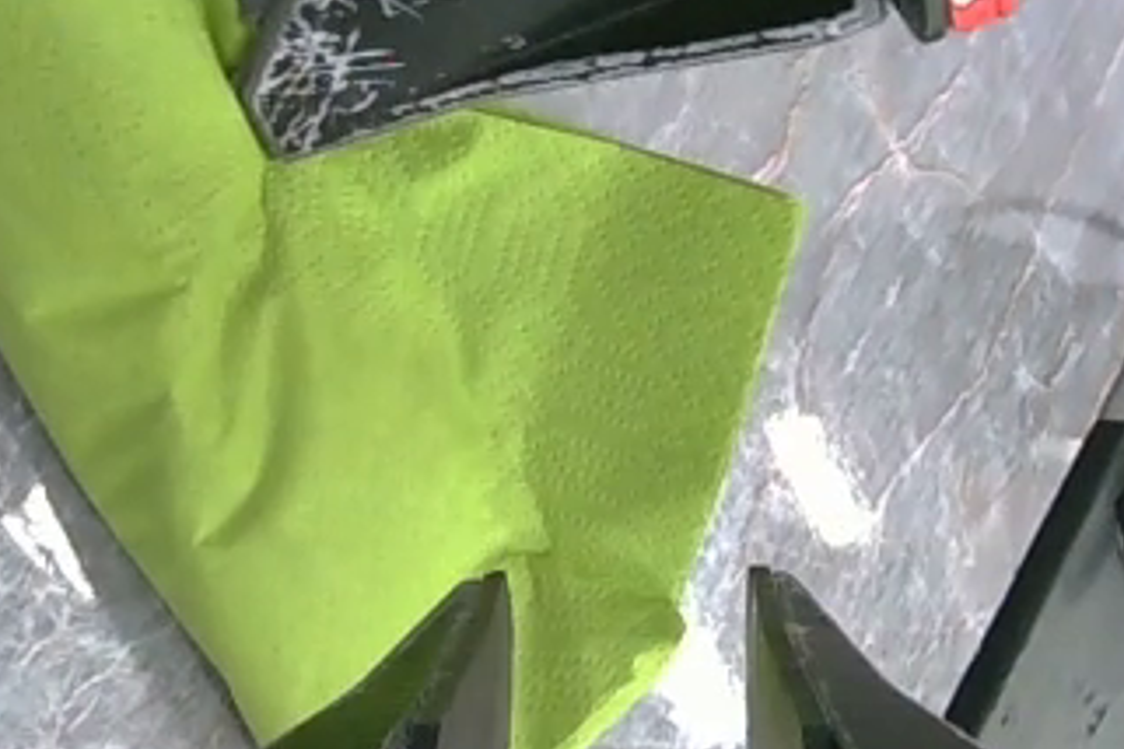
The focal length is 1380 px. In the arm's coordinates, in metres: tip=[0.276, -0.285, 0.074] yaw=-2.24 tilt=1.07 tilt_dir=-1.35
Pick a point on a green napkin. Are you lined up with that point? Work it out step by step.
Green napkin: at (397, 369)
Going straight down, the gripper lands at: (310, 538)
Error right in the image ≈ 0.017 m
Error up in the image ≈ 0.022 m
Image right, in the arm's axes = (cos(yaw), sin(yaw)) = (cos(-2.24), sin(-2.24)) = (-0.620, -0.784)
Image up, in the arm's axes = (-sin(yaw), cos(yaw)) = (0.784, -0.620)
Move = error right * image right + error up * image up = 0.017 * (-0.620, -0.784) + 0.022 * (0.784, -0.620) = (0.007, -0.027) m
New position = tip + move = (0.276, -0.285) + (0.007, -0.027) = (0.283, -0.312) m
Length of the move = sqrt(0.007^2 + (-0.027)^2) = 0.028 m
Lined up (within 0.02 m)? 0.028 >= 0.02, so no
